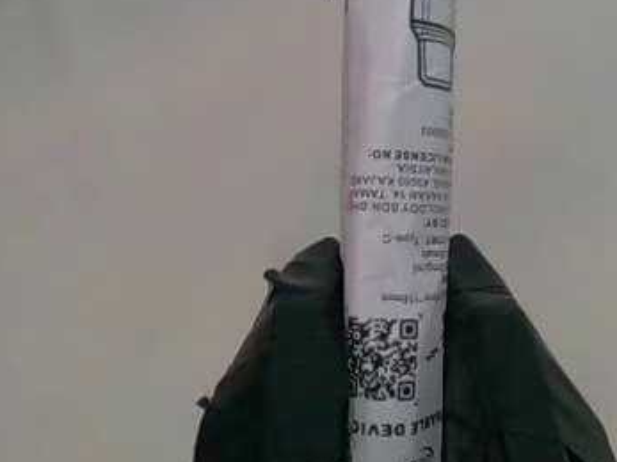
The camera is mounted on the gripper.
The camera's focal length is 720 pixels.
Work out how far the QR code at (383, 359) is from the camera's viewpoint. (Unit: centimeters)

about 7.7 cm

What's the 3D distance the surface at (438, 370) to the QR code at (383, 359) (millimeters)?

about 7 mm

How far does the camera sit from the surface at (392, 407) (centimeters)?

about 7.6 cm

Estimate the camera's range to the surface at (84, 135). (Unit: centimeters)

about 37.8 cm

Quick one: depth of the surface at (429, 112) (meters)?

about 0.082 m

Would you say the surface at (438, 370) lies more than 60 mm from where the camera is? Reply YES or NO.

YES

